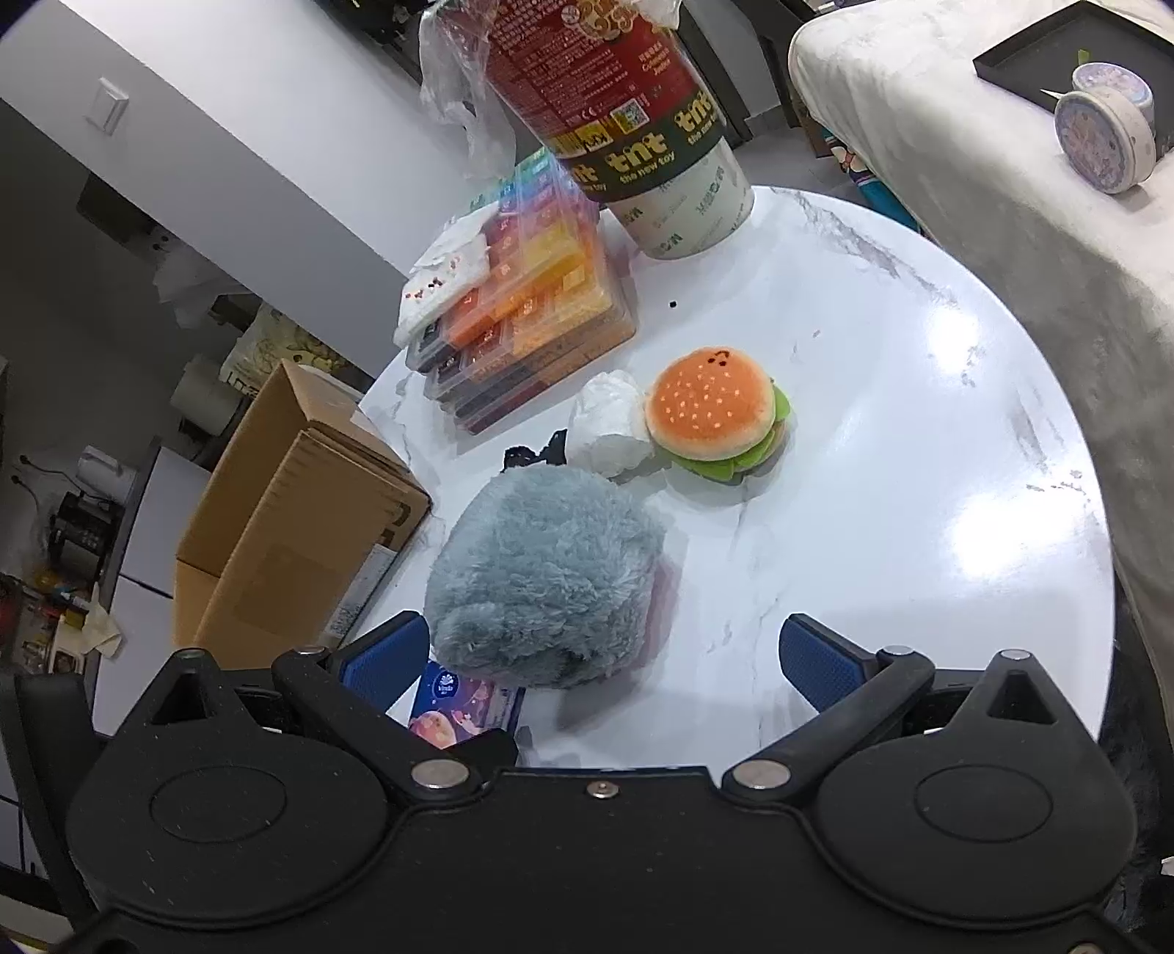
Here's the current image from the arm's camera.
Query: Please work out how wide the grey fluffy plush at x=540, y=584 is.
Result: 0.073 m.
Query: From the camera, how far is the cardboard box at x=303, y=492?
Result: 0.267 m.
